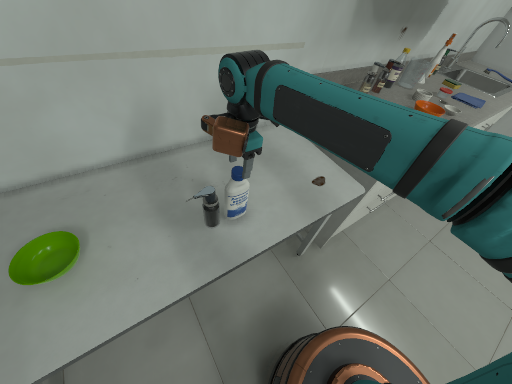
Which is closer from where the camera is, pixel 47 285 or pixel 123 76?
pixel 47 285

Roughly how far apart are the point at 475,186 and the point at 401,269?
1.683m

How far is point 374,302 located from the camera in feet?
4.326

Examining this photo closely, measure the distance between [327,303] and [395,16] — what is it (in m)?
1.679

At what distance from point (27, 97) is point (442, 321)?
222.6 cm

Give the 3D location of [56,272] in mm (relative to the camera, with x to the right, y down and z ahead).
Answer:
(-529, 213, 541)

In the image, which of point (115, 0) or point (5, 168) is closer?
point (115, 0)

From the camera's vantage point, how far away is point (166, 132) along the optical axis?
845mm

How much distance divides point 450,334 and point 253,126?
1766 millimetres

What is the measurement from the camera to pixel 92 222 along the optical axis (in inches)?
25.49

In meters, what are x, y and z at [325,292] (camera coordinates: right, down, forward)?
(0.450, 0.650, 1.322)

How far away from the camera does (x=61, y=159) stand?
70.5cm

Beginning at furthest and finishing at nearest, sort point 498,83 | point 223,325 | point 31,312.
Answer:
point 498,83
point 223,325
point 31,312

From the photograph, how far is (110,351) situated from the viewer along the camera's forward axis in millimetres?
1016

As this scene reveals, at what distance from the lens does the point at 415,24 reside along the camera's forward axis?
123.4 cm

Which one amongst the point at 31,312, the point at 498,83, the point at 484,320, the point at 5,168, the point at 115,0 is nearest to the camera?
the point at 31,312

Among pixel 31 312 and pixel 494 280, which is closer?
pixel 31 312

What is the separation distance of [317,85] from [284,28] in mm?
748

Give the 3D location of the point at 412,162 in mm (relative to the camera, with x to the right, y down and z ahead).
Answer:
(158, -30, 206)

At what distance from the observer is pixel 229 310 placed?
1.192m

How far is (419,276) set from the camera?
1.473m

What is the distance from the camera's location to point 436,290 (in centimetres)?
142.0

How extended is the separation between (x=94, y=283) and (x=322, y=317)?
1.190 m
